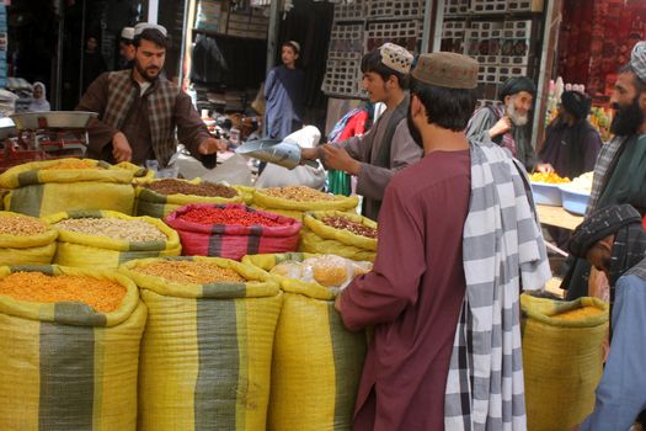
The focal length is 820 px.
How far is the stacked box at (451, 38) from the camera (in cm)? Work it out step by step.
Edge pixels: (453, 19), (453, 51)
Actual size ≈ 32.5 cm
Apparent size = 51 - 19 = 32 px
Depth = focal length × actual size / apparent size = 820 × 32.5 / 32 = 832.8 cm
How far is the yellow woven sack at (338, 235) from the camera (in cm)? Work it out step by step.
Edge pixels: (301, 229), (377, 239)
Actual size ≈ 28.7 cm
Apparent size = √((377 - 301)² + (239 - 229)²) = 77 px
Depth = focal length × actual size / apparent size = 820 × 28.7 / 77 = 305.6 cm
